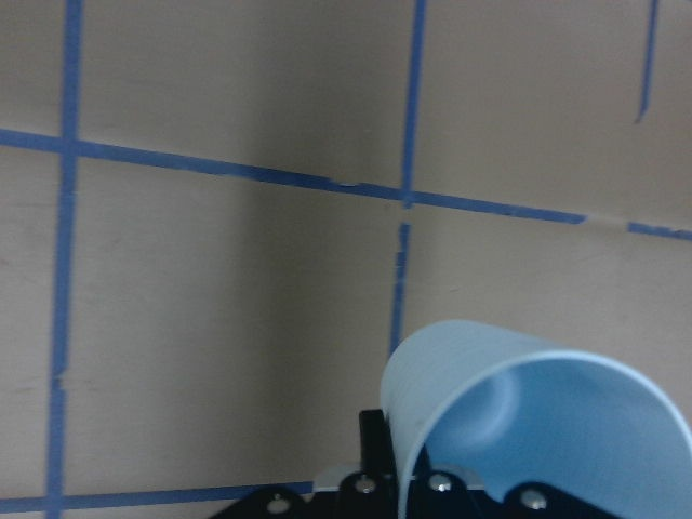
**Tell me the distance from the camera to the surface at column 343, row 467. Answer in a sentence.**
The surface at column 343, row 467 appears at a camera distance of 12.4 centimeters.

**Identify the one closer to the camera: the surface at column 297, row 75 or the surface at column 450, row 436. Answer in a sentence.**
Of the surface at column 297, row 75 and the surface at column 450, row 436, the camera is closer to the surface at column 450, row 436.

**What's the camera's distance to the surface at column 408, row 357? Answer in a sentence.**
The surface at column 408, row 357 appears at a camera distance of 18.9 centimeters.

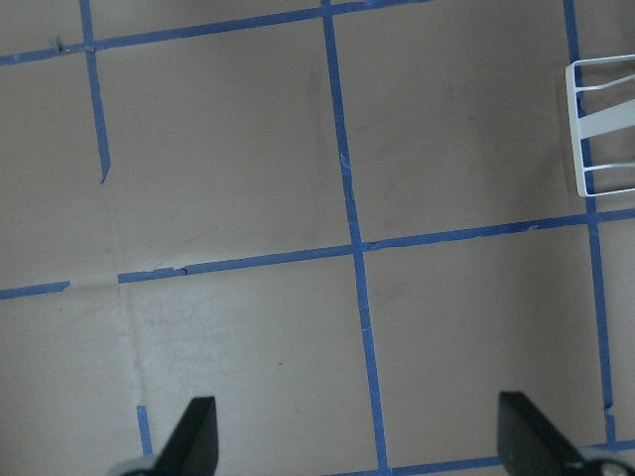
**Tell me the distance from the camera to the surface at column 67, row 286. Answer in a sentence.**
The surface at column 67, row 286 appears at a camera distance of 48.4 centimeters.

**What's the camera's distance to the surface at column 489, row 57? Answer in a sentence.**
The surface at column 489, row 57 appears at a camera distance of 45.7 centimeters.

